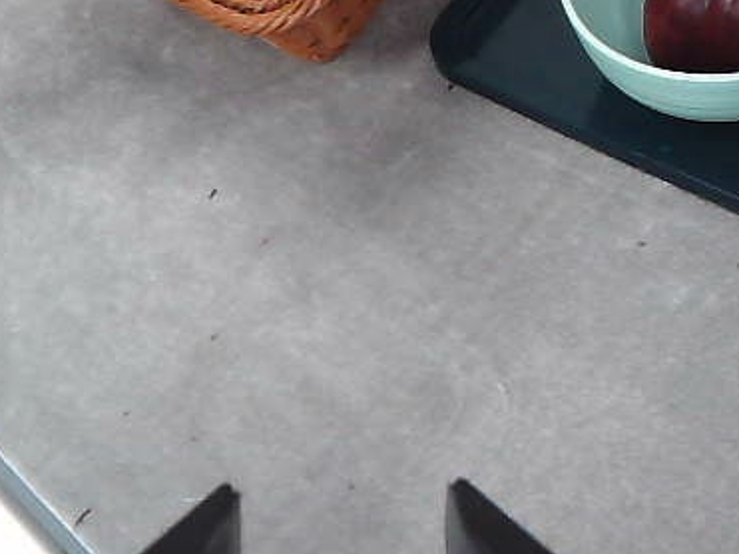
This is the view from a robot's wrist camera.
- What is the Euclidean distance between the spot at pixel <580, 305> and the spot at pixel <180, 98>?
Options: 24.0 centimetres | 49.0 centimetres
- 24.0 centimetres
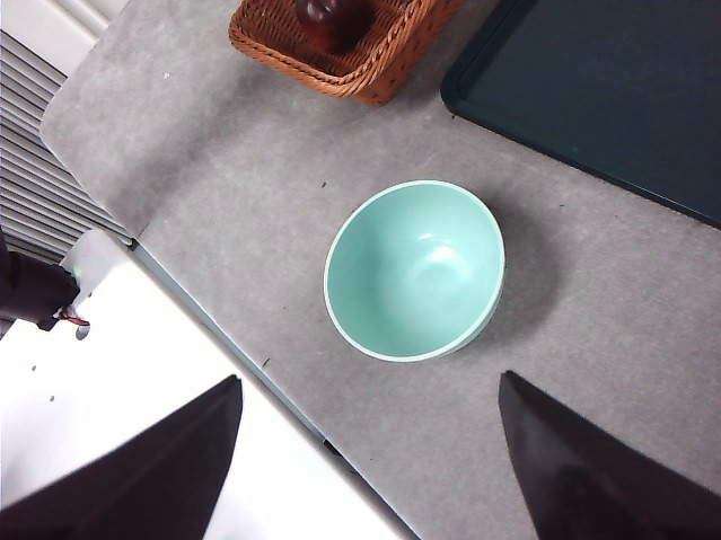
- What is the Euclidean distance between the spot at pixel <159, 219> and the teal bowl @ <415, 270>?
Options: 29.3 centimetres | 20.4 centimetres
- 29.3 centimetres
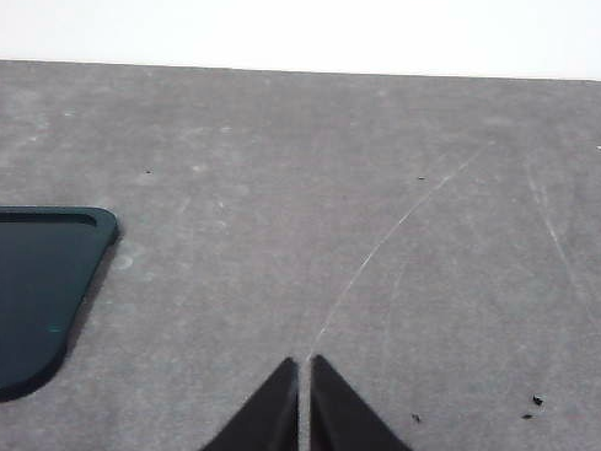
- What is the Euclidean distance between the spot at pixel <11, 186> and the spot at pixel <1, 444>?
Options: 23.8 centimetres | 45.4 centimetres | 86.3 centimetres | 164.1 centimetres
- 23.8 centimetres
